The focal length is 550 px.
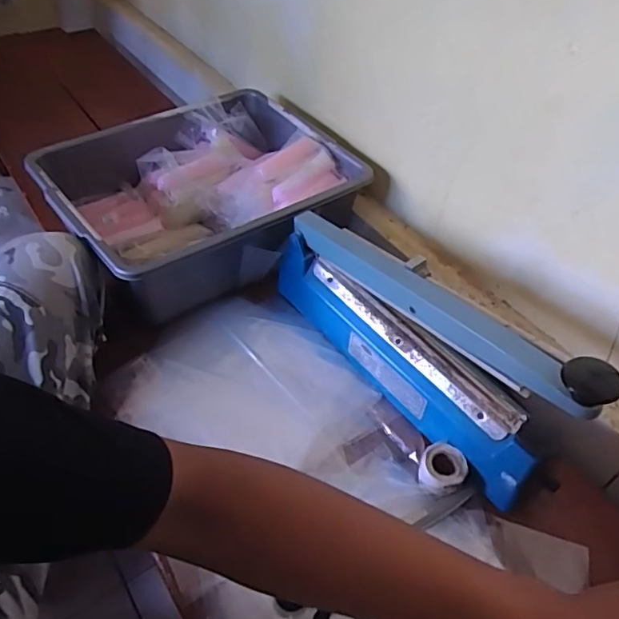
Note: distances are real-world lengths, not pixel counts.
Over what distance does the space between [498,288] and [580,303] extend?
108 mm

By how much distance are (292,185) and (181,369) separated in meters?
0.299

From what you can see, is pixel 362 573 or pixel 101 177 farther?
pixel 101 177

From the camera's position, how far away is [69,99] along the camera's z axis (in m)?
1.189

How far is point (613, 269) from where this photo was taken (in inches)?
22.62

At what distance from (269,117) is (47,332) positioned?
491mm

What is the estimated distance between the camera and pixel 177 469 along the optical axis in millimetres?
359

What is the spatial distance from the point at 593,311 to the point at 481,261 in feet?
0.490

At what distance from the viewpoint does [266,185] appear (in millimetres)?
784

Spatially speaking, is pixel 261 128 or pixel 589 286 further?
pixel 261 128

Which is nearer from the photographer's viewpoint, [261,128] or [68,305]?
[68,305]

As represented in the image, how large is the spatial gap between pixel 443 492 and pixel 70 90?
3.668 ft

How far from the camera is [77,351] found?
0.605 meters

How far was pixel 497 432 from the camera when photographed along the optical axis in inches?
21.56

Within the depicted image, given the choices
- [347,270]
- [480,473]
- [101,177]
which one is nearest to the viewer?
[480,473]

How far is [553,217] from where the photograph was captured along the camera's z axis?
620mm

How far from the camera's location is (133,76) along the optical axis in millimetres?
1203

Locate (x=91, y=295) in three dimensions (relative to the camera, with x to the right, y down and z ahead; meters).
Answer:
(-0.247, -0.016, 0.626)

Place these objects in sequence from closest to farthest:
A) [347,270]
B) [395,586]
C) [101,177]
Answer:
[395,586]
[347,270]
[101,177]

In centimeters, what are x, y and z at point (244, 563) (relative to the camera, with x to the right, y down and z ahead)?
(-4.2, 16.4, 35.9)

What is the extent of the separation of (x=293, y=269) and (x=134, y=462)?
1.329 ft

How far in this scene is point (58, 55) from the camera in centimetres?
123.6

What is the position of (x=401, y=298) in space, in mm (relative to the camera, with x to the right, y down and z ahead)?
(97, -11, 585)
